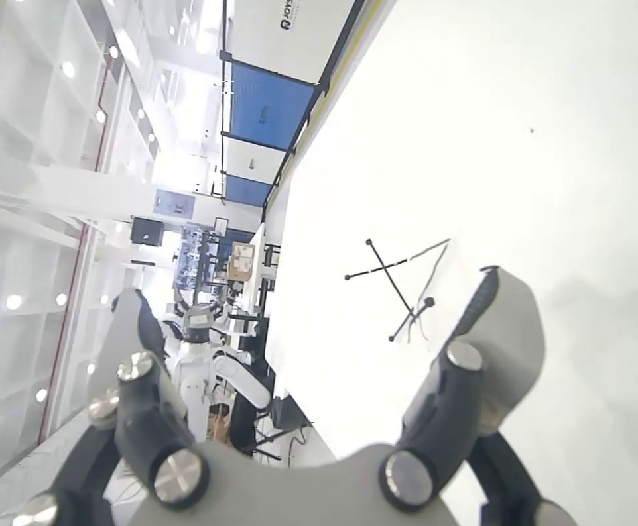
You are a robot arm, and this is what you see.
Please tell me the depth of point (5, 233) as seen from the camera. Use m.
4.537 m, roughly.
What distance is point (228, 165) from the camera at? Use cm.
Around 456.4 cm.
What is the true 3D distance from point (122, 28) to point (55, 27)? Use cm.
They're about 118.1 cm apart.
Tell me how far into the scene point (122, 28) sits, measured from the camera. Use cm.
548.7 cm, roughly.
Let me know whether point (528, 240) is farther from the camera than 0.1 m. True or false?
true
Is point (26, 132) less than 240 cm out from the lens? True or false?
false
